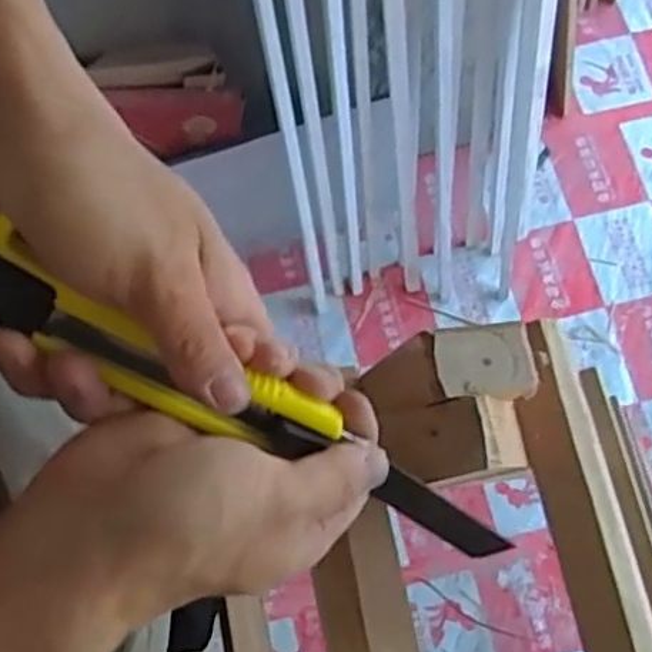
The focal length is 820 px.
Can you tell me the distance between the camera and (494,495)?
6.015ft

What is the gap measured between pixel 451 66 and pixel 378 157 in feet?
0.798

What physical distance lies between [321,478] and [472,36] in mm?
1522

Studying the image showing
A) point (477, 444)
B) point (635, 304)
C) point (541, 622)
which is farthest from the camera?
point (635, 304)

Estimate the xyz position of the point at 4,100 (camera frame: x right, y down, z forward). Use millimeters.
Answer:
(-96, -67, 249)

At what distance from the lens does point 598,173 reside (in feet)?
6.834

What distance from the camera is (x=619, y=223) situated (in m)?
2.054

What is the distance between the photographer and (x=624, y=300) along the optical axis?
6.582 feet

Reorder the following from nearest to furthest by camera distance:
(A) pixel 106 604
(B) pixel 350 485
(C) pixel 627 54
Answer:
(A) pixel 106 604 < (B) pixel 350 485 < (C) pixel 627 54

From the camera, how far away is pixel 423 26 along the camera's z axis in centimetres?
153.1

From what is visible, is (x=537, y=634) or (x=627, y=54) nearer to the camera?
(x=537, y=634)

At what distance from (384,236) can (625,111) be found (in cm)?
74.2

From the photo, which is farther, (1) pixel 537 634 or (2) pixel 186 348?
(1) pixel 537 634

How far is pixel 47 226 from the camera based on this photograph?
251 mm

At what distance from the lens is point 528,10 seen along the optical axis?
4.892 feet

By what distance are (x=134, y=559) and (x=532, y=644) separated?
1.688 meters

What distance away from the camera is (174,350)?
0.270m

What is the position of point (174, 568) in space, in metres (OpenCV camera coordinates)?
(-0.047, 0.076, 0.256)

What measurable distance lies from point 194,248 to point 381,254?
72.49 inches

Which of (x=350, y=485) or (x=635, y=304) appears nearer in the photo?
(x=350, y=485)

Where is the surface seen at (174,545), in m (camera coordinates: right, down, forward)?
(-0.046, 0.067, 0.252)

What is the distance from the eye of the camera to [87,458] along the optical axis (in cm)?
27.7

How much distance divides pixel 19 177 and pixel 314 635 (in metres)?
1.688
